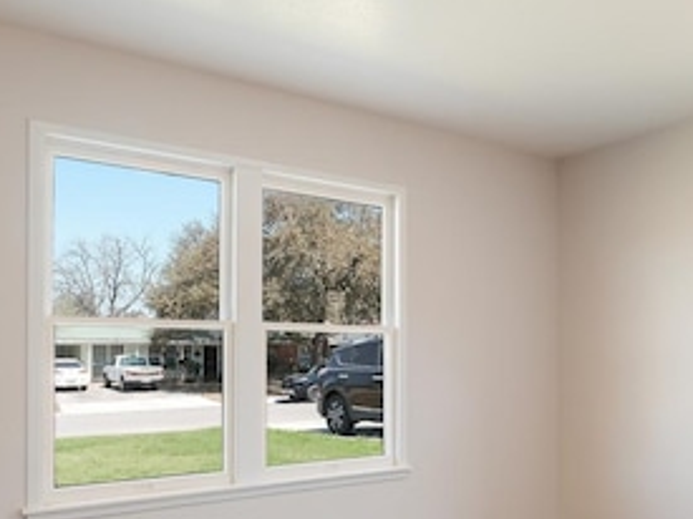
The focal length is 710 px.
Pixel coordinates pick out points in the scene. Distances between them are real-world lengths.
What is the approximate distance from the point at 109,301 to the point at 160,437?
2.24 ft

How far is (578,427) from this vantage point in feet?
15.2

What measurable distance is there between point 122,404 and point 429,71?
7.10 ft

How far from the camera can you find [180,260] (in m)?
3.61

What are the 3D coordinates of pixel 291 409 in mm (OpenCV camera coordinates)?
(-290, 824, 3821)

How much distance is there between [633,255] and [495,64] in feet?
5.50

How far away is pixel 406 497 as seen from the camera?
13.3ft

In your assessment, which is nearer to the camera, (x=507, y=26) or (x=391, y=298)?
(x=507, y=26)

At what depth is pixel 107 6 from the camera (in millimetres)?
3086

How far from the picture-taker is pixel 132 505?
320 cm

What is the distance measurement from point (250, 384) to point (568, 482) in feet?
7.99

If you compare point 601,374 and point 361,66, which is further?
point 601,374

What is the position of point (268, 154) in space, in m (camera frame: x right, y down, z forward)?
(-0.38, -0.51, 3.85)

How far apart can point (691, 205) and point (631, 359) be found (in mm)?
992

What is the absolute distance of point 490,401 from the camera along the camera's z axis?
448 cm

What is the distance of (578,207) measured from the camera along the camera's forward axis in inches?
191

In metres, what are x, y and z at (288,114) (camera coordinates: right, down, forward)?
(-0.28, -0.73, 3.95)

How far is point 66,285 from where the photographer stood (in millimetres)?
3314

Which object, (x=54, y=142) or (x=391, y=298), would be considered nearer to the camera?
(x=54, y=142)

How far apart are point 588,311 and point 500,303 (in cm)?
62

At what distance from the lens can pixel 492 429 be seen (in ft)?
14.6
